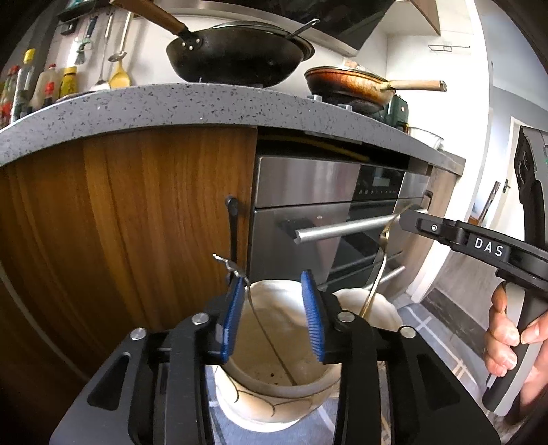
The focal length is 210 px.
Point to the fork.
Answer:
(384,242)

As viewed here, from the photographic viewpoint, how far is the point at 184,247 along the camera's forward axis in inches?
10.58

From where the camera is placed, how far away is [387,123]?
0.851m

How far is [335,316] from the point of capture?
82 mm

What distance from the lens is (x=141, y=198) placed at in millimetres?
210

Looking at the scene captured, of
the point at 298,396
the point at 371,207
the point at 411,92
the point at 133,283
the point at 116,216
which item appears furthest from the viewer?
the point at 411,92

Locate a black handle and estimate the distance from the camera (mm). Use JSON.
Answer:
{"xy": [233, 233], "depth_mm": 272}

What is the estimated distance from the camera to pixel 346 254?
1.538ft

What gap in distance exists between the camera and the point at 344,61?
0.776 m

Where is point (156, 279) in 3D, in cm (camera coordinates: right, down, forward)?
(-17.3, 7.8, 26.8)

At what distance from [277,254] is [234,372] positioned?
0.910ft

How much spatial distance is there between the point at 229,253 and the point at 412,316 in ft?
1.116

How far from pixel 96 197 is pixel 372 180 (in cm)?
46.5

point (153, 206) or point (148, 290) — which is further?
point (148, 290)

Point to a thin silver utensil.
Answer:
(263,328)

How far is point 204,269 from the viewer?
301mm

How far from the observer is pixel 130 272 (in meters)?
0.242

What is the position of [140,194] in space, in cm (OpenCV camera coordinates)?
(-15.5, -3.7, 20.7)

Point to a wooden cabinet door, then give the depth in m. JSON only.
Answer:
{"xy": [154, 223], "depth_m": 0.232}

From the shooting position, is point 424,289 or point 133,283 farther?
point 424,289

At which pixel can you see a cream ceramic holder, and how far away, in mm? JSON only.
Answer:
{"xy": [274, 390], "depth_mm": 79}

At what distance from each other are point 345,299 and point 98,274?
0.317 metres
